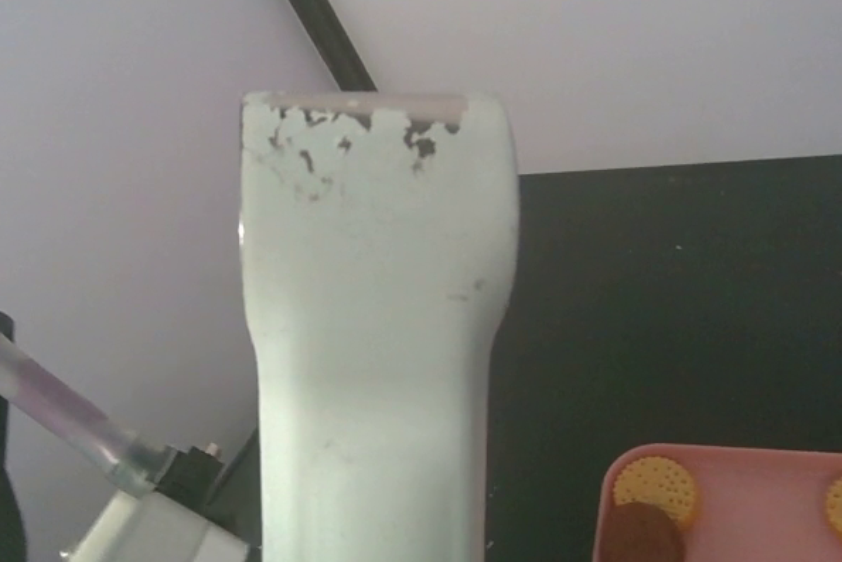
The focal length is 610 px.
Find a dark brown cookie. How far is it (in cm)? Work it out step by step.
Position in the image: (641, 548)
Endpoints: (600, 545), (684, 545)
Size in pixels = 684 - 600 = 84 px
Actual size ≈ 4.4 cm
Depth = focal length * actual size / size in pixels = 610 * 4.4 / 84 = 32.0 cm
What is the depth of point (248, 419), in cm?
68.6
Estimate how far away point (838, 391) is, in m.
0.37
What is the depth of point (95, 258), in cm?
55.9
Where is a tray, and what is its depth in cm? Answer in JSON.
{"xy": [763, 544], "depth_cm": 32.9}
